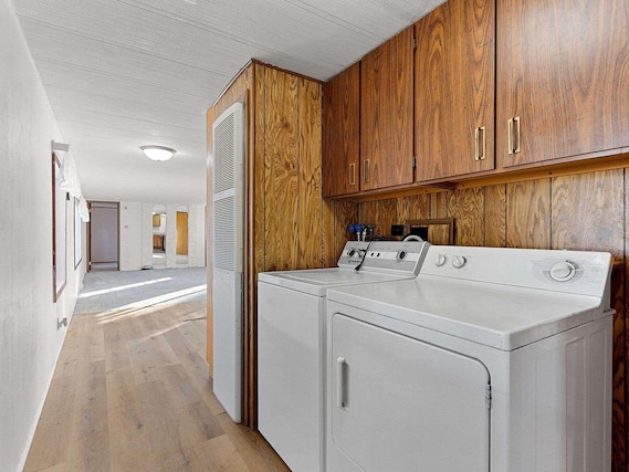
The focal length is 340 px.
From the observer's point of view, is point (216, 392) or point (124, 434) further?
point (216, 392)

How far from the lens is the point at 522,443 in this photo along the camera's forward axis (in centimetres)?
80

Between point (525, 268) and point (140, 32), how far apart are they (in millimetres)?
2119

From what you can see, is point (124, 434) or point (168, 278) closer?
point (124, 434)

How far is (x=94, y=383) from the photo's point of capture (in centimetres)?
262

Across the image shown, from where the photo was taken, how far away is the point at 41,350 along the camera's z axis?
229cm

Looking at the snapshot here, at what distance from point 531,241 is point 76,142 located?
4.35 metres

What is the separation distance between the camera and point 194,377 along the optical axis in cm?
272

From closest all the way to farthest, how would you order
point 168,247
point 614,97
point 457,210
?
point 614,97 → point 457,210 → point 168,247

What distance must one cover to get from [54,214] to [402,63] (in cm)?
304

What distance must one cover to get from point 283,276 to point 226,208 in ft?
2.37

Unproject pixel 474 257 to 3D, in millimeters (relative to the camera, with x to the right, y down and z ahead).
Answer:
(714, 94, 1487)

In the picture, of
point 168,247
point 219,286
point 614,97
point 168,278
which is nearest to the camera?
point 614,97

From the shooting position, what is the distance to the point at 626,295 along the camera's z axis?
3.89 ft

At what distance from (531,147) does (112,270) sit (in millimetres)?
11112

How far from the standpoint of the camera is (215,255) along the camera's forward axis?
2.37 meters

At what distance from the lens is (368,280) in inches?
64.7

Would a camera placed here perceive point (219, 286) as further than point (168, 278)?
No

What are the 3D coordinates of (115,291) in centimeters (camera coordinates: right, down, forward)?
(-375, 104, 648)

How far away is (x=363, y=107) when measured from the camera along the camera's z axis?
1.93 m

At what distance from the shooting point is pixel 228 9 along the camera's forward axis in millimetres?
1575

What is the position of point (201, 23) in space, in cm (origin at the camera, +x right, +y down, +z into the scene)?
(-55, -105, 168)

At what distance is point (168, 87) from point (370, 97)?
1.45 meters
